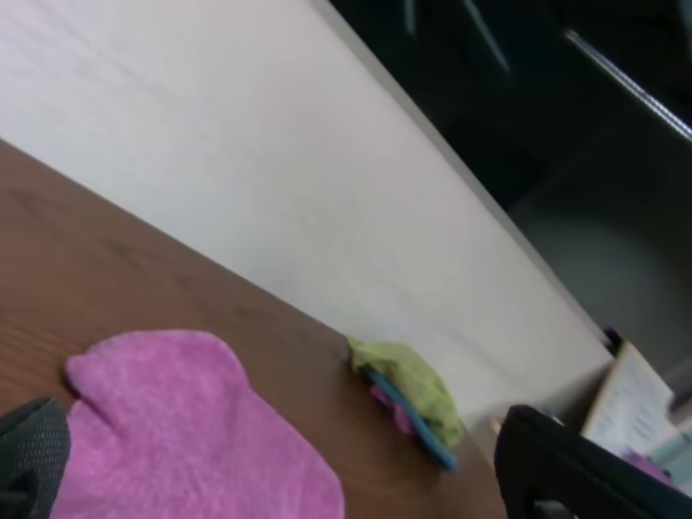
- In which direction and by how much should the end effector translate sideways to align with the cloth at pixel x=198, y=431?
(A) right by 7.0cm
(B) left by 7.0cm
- (B)
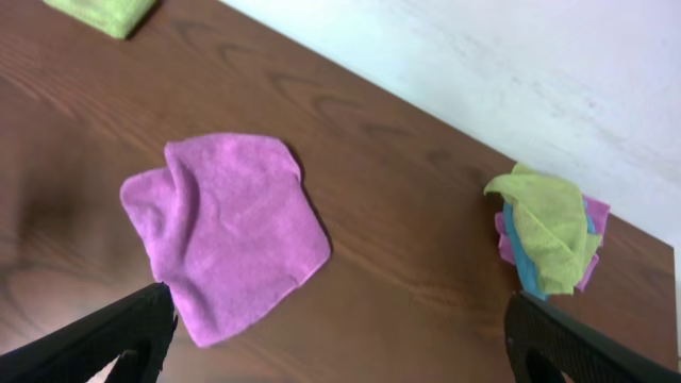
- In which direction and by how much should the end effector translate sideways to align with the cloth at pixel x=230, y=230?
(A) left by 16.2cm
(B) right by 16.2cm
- (A)
